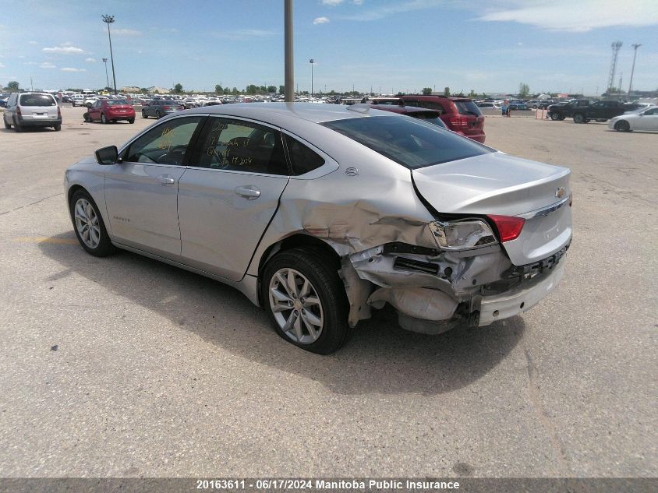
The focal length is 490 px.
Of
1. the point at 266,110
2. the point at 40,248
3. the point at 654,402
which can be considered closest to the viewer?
the point at 654,402

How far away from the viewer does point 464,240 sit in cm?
276

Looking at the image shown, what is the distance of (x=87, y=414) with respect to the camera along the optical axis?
2.78m

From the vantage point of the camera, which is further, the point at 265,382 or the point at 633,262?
the point at 633,262

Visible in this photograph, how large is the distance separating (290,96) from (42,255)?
815 cm

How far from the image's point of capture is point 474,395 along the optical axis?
2975mm

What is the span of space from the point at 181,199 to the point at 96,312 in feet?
3.83

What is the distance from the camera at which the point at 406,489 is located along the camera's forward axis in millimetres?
2280

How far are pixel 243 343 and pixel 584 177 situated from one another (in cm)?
997

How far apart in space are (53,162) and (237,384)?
12.1 meters

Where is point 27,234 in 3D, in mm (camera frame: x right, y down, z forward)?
(-3866, -150, 6321)

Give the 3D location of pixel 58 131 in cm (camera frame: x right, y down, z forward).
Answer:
(-1316, -560, 2393)

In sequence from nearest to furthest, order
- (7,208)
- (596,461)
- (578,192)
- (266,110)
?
(596,461) < (266,110) < (7,208) < (578,192)

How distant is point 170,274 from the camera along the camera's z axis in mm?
4944

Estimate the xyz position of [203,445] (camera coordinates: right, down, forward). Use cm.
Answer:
(-65, 103, 255)

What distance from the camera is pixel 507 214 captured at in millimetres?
2829

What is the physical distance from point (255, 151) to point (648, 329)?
3285 millimetres

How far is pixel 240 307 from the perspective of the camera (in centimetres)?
422

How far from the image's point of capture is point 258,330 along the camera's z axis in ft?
12.5

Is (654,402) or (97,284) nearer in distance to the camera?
(654,402)

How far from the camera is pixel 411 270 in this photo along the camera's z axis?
2.87 metres

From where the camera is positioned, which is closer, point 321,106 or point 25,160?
point 321,106

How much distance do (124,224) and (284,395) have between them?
8.99 feet
